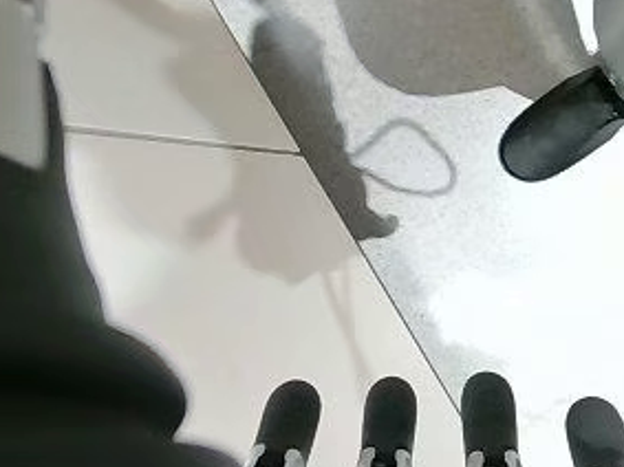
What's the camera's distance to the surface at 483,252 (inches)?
It's roughly 21.2 inches from the lens.
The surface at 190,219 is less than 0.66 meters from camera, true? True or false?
True
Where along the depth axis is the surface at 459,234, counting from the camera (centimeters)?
54.4 centimeters, roughly.
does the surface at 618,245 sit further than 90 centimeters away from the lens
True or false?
False
